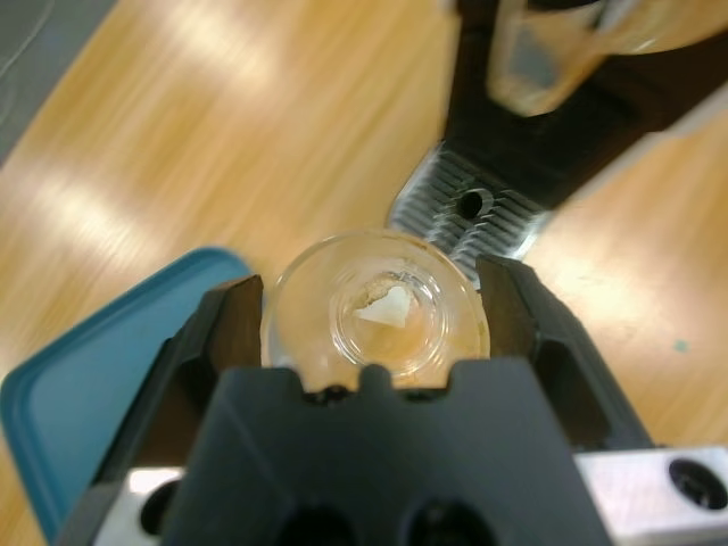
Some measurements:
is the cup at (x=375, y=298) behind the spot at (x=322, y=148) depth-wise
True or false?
False
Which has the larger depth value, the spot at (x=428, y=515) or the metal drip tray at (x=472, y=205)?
My answer is the metal drip tray at (x=472, y=205).
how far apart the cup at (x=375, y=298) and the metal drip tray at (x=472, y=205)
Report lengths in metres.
roughly 0.085 m
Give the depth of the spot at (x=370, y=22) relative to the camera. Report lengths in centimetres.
25.3 cm.
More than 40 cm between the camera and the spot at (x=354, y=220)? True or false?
False
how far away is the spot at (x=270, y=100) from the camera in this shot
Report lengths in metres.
I'd say 0.259 m.
